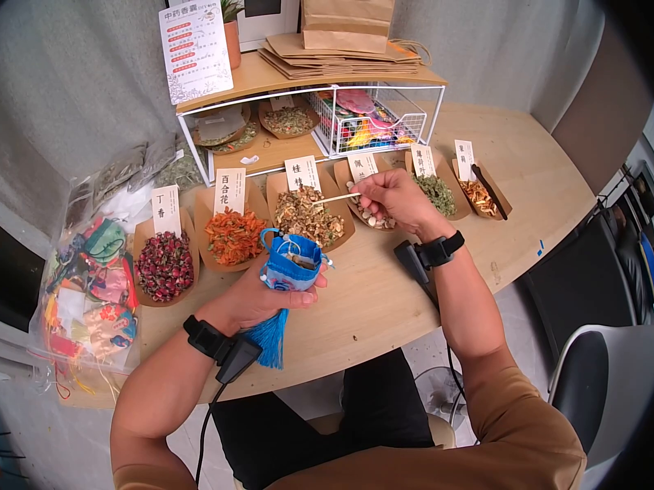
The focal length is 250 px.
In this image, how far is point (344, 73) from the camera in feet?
1.11

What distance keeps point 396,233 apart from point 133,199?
1.693 ft

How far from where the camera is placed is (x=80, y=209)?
34.7 centimetres

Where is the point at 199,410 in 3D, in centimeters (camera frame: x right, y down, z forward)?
(-46.3, 63.8, 70.5)

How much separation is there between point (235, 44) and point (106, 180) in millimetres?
383

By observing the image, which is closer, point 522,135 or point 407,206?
point 407,206

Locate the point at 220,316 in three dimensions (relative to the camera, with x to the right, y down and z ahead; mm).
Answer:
(-127, 87, 273)

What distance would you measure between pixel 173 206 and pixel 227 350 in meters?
0.26

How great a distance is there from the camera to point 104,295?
0.932ft

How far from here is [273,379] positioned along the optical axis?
0.30m

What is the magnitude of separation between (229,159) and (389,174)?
304 millimetres

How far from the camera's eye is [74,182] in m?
0.39

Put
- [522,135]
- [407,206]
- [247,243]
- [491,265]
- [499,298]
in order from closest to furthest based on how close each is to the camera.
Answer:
[407,206] < [247,243] < [491,265] < [522,135] < [499,298]

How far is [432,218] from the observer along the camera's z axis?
31.4 cm

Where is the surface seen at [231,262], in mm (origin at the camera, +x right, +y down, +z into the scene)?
(-142, 27, 358)

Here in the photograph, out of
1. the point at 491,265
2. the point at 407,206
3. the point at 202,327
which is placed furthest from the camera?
the point at 491,265

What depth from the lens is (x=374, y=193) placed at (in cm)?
35.5

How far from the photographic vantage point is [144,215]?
0.40 m

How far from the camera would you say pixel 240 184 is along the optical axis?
0.41 meters

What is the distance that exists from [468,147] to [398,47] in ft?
0.92

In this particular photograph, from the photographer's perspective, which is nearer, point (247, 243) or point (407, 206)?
point (407, 206)

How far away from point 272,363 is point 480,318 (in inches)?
11.77

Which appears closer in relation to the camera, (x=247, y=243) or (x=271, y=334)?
(x=271, y=334)
